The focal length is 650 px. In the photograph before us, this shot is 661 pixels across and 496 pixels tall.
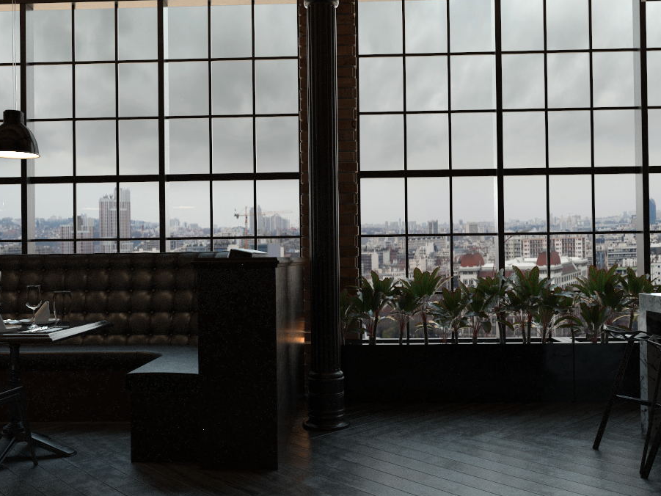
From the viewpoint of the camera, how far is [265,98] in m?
5.75

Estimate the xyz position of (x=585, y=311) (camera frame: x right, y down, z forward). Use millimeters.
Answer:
(2028, 504, 5163)

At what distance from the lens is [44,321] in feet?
13.2

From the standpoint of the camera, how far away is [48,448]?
3.81m

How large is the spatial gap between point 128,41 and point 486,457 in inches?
180

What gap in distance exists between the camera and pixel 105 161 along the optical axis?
5.79m

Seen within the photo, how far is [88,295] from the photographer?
5158 mm

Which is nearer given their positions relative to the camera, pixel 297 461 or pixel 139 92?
pixel 297 461

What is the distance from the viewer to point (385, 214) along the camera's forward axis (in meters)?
5.70

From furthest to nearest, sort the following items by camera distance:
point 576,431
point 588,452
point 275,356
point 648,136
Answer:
1. point 648,136
2. point 576,431
3. point 588,452
4. point 275,356

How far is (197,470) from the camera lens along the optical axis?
3.52 meters

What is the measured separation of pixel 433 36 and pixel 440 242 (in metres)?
1.81

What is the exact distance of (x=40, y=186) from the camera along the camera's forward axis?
5814 mm

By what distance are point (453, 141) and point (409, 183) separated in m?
0.52

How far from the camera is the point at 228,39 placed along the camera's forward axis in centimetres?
577

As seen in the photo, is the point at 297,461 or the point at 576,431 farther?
the point at 576,431

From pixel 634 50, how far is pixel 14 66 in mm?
5468

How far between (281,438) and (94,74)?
3.84 metres

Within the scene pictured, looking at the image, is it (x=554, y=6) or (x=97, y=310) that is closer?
(x=97, y=310)

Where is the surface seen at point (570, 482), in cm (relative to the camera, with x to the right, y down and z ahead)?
(121, 118, 326)

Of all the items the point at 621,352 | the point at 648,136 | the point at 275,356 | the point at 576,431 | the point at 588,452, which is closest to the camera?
the point at 275,356

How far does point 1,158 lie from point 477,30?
437 centimetres

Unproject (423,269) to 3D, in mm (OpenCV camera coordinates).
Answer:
(813, 189, 5677)
